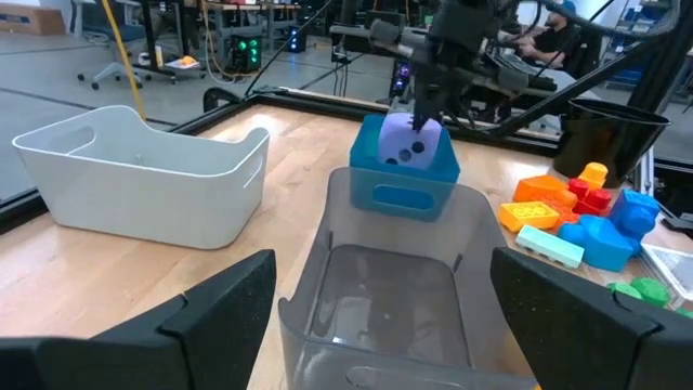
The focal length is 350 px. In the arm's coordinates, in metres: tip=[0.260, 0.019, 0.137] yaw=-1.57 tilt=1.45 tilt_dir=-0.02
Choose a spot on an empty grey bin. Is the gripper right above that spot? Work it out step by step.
Empty grey bin: pixel (378, 283)
Going straight down, the gripper lands: below the image
Offset right in the image ≈ 0.033 m
Offset up in the image ≈ 0.155 m
Image right, in the arm's axes = (cos(yaw), sin(yaw)) = (cos(-1.57), sin(-1.57)) = (0.001, -1.000)
Image up, in the arm's axes = (-sin(yaw), cos(yaw)) = (1.000, 0.001)
Move = offset right × image right + offset up × image up = 0.033 × (0.001, -1.000) + 0.155 × (1.000, 0.001) = (0.155, -0.033) m
New position = tip + move = (0.260, 0.019) + (0.155, -0.033) = (0.415, -0.014) m
Length of the move = √(0.155² + (-0.033)²) = 0.158 m
Lined up (within 0.02 m)? 0.158 ≥ 0.02, so no
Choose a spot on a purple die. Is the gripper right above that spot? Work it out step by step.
Purple die: pixel (412, 146)
Going straight down, the gripper lands: below the image
Offset right in the image ≈ 0.072 m
Offset up in the image ≈ 0.317 m
Image right, in the arm's axes = (cos(yaw), sin(yaw)) = (cos(-1.57), sin(-1.57)) = (0.001, -1.000)
Image up, in the arm's axes = (-sin(yaw), cos(yaw)) = (1.000, 0.001)
Move = offset right × image right + offset up × image up = 0.072 × (0.001, -1.000) + 0.317 × (1.000, 0.001) = (0.317, -0.072) m
New position = tip + move = (0.260, 0.019) + (0.317, -0.072) = (0.577, -0.053) m
Length of the move = √(0.317² + (-0.072)²) = 0.325 m
Lined up (within 0.02 m)? 0.325 ≥ 0.02, so no
